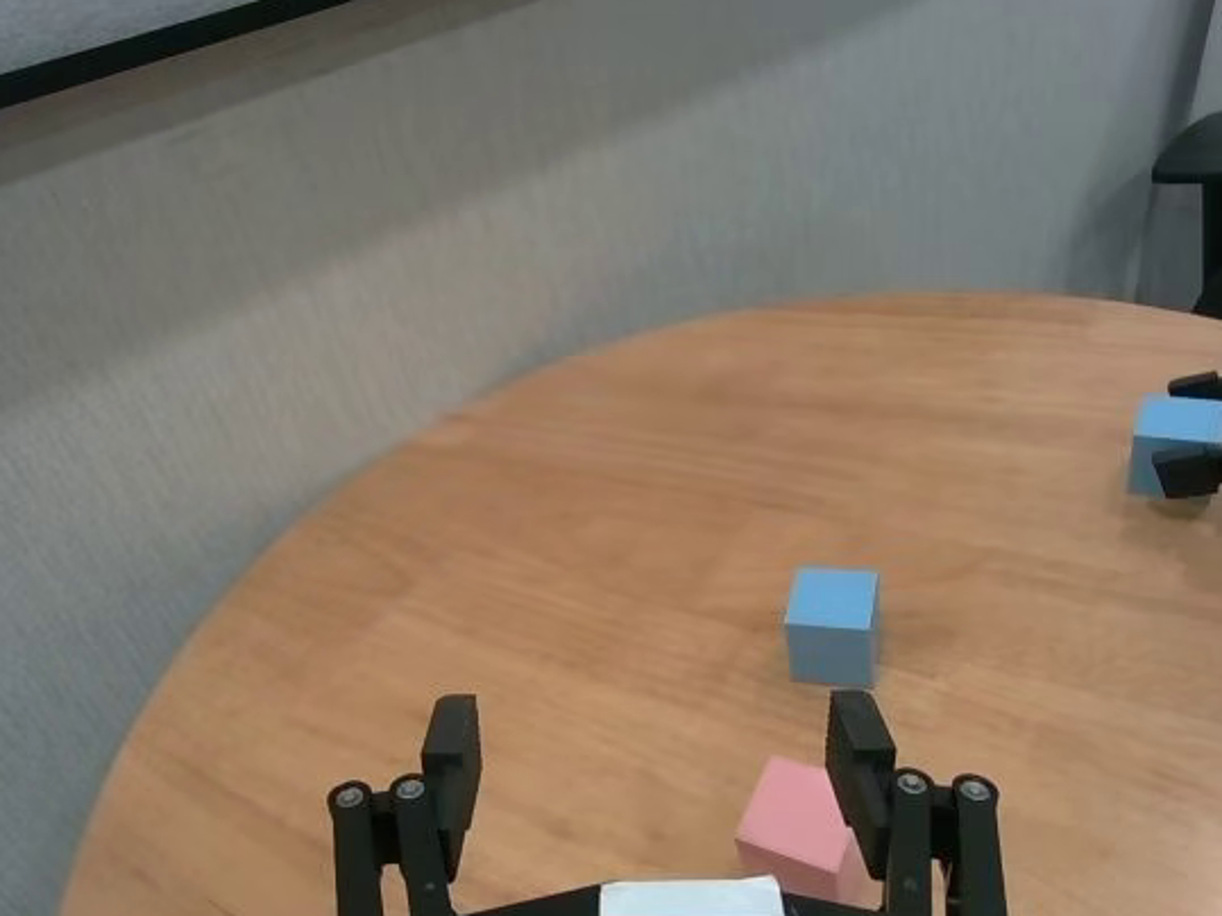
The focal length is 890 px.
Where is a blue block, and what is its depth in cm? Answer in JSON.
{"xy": [830, 617], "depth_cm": 30.7}
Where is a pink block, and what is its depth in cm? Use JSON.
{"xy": [792, 837], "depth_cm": 24.4}
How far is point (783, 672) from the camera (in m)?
0.332
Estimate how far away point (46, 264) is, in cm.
40.2
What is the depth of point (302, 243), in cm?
47.7
